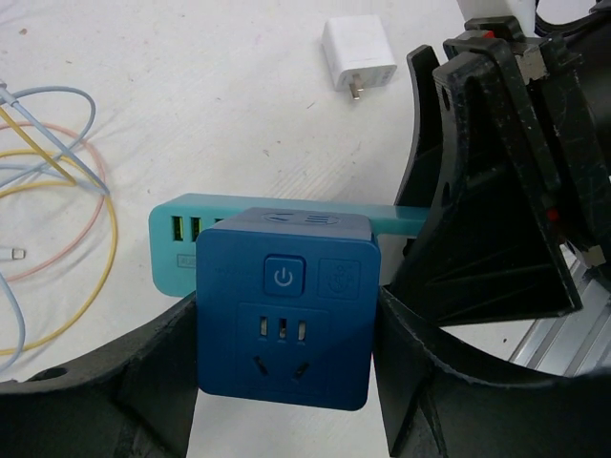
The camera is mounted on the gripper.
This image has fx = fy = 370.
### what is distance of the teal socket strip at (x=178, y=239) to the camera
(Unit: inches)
7.3 inches.

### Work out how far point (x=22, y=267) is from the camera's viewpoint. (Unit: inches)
10.7 inches.

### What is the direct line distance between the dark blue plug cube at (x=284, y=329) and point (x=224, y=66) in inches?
11.5 inches.

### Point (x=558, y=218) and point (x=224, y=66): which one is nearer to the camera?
Point (x=558, y=218).

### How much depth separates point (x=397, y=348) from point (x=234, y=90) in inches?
9.0 inches.

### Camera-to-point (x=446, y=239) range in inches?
5.6 inches.

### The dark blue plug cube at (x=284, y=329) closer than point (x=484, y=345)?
Yes.

